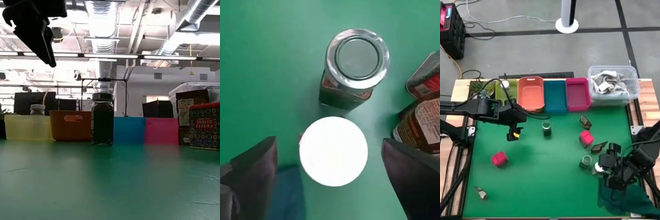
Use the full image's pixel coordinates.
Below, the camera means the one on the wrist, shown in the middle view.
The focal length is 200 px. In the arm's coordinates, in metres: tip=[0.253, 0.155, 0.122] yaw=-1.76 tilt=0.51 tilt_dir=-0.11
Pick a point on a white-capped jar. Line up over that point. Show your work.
White-capped jar: at (333, 151)
Where the gripper would land: (330, 143)
Gap right in the picture ≈ 0.001 m
Gap up in the picture ≈ -0.006 m
Picture right, in the arm's axes = (cos(yaw), sin(yaw)) = (cos(-1.76), sin(-1.76)) = (-0.188, -0.982)
Picture up, in the arm's axes = (-sin(yaw), cos(yaw)) = (0.982, -0.188)
Move = gap right × picture right + gap up × picture up = 0.001 × (-0.188, -0.982) + (-0.006) × (0.982, -0.188) = (-0.006, 0.000) m
Target = tip + move = (0.253, 0.155) + (-0.006, 0.000) = (0.247, 0.155) m
Distance to move = √((-0.006)² + 0.000²) = 0.006 m
Lined up to begin with (within 0.02 m)? 0.006 < 0.02, so yes
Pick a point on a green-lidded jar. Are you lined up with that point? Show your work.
Green-lidded jar: at (357, 58)
Where the gripper would land: (330, 143)
Gap right in the picture ≈ 0.018 m
Gap up in the picture ≈ 0.056 m
Picture right, in the arm's axes = (cos(yaw), sin(yaw)) = (cos(-1.76), sin(-1.76)) = (-0.188, -0.982)
Picture up, in the arm's axes = (-sin(yaw), cos(yaw)) = (0.982, -0.188)
Move = gap right × picture right + gap up × picture up = 0.018 × (-0.188, -0.982) + 0.056 × (0.982, -0.188) = (0.052, -0.028) m
Target = tip + move = (0.253, 0.155) + (0.052, -0.028) = (0.305, 0.127) m
Distance to move = √(0.052² + (-0.028)²) = 0.059 m
Lined up (within 0.02 m)? 0.059 ≥ 0.02, so no
